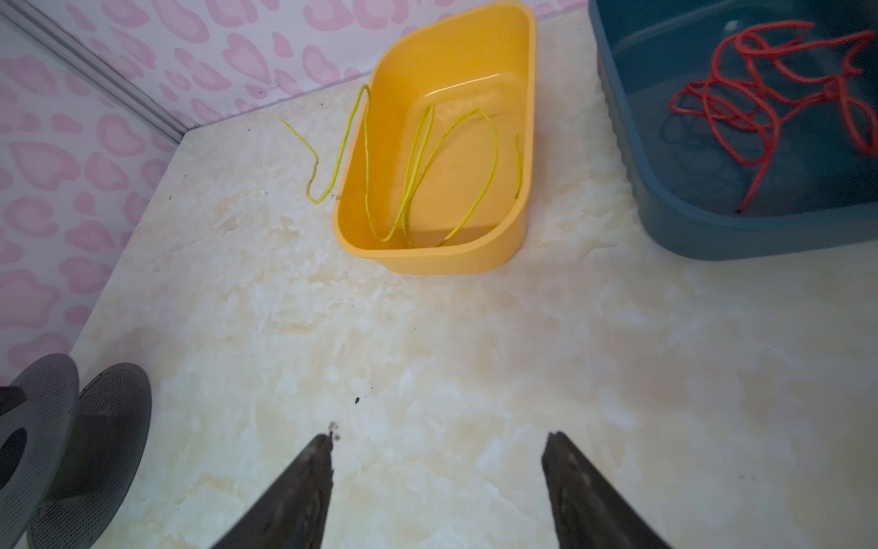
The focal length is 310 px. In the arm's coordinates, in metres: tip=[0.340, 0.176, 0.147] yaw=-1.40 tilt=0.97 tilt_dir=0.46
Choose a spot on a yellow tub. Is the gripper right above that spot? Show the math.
Yellow tub: at (461, 65)
Going straight down, the gripper lands at: (511, 441)
Error right in the image ~ -0.009 m
Error up in the image ~ 0.342 m
Image right, in the arm's axes = (cos(yaw), sin(yaw)) = (cos(-1.40), sin(-1.40)) = (0.170, -0.985)
Image up, in the arm's axes = (-sin(yaw), cos(yaw)) = (0.985, 0.170)
Move = error right * image right + error up * image up = -0.009 * (0.170, -0.985) + 0.342 * (0.985, 0.170) = (0.335, 0.067) m
Target = tip + move = (0.340, 0.176) + (0.335, 0.067) = (0.675, 0.243) m
Distance to move = sqrt(0.335**2 + 0.067**2) = 0.342 m
Lined up (within 0.02 m)? 0.342 >= 0.02, so no
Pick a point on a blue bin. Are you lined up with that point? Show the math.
Blue bin: at (672, 151)
Going straight down, the gripper lands at: (511, 441)
Error right in the image ~ 0.146 m
Error up in the image ~ 0.188 m
Image right, in the arm's axes = (cos(yaw), sin(yaw)) = (cos(-1.40), sin(-1.40)) = (0.170, -0.985)
Image up, in the arm's axes = (-sin(yaw), cos(yaw)) = (0.985, 0.170)
Move = error right * image right + error up * image up = 0.146 * (0.170, -0.985) + 0.188 * (0.985, 0.170) = (0.210, -0.112) m
Target = tip + move = (0.340, 0.176) + (0.210, -0.112) = (0.550, 0.064) m
Distance to move = sqrt(0.210**2 + (-0.112)**2) = 0.238 m
Lined up (within 0.02 m)? 0.238 >= 0.02, so no
